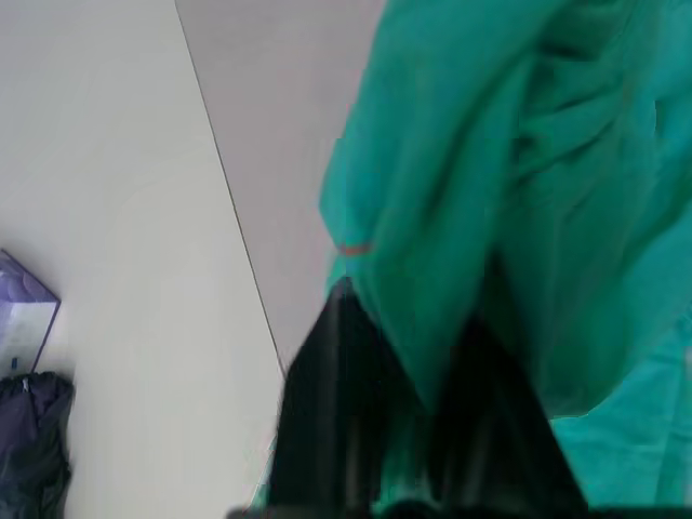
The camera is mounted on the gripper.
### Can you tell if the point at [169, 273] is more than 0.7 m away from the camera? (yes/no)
no

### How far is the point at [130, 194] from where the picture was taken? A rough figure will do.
37 cm

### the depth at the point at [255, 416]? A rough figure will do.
30 cm

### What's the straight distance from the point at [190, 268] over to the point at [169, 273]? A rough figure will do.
2 cm

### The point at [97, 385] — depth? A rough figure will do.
37 cm

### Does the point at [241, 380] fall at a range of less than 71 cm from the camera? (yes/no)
yes

